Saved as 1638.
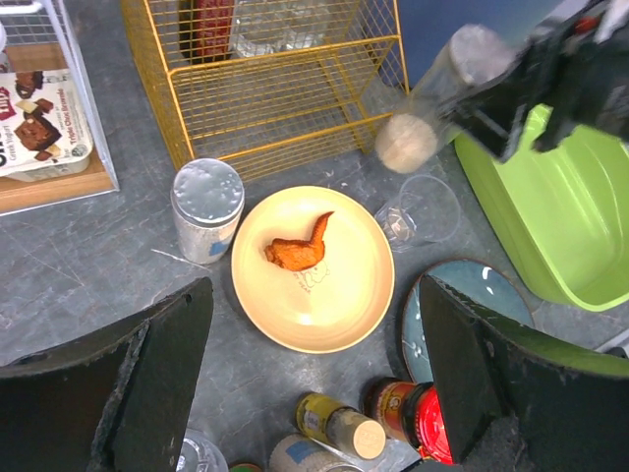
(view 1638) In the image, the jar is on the right.
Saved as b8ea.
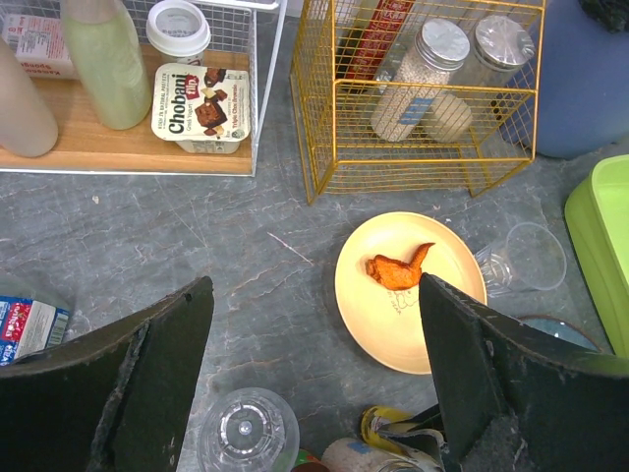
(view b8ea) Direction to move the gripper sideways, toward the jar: right.
